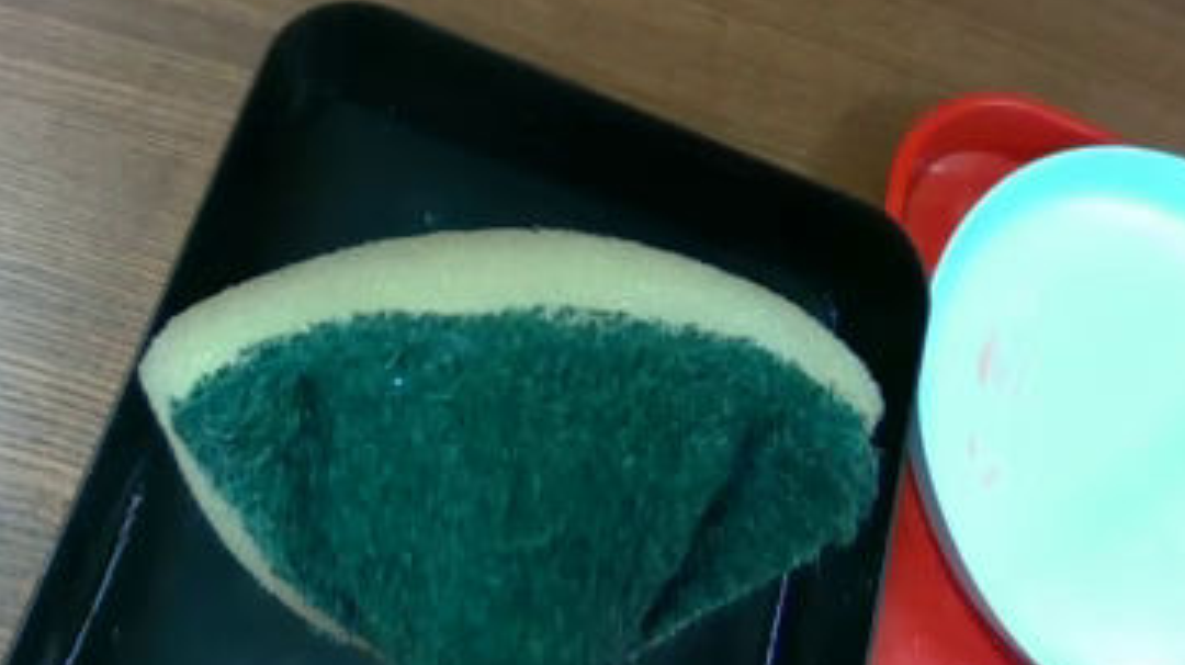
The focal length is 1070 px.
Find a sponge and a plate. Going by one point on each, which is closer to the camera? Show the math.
Sponge: at (521, 429), depth ≈ 7.3 cm
Plate: at (1170, 432), depth ≈ 34.4 cm
Comparison: 7.3 < 34.4
Answer: sponge
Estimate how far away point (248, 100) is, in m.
0.254
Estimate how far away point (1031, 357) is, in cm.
33.8
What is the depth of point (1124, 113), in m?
0.381
